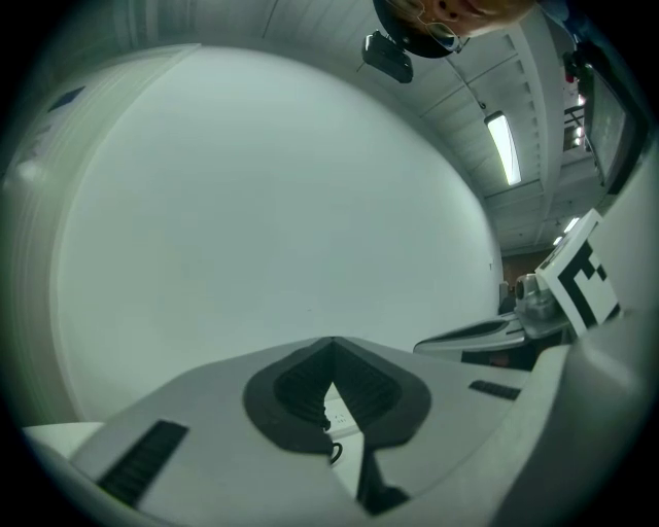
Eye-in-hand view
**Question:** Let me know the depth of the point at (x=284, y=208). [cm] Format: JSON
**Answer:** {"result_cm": 26.8}

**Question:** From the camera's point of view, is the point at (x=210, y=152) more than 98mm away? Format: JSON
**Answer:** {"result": true}

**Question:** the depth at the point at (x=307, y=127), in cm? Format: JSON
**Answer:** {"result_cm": 29.5}

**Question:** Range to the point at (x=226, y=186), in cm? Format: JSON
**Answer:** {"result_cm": 21.7}

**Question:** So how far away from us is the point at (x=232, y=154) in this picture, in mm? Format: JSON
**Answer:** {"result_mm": 220}

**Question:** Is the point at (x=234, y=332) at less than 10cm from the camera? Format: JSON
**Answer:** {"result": false}

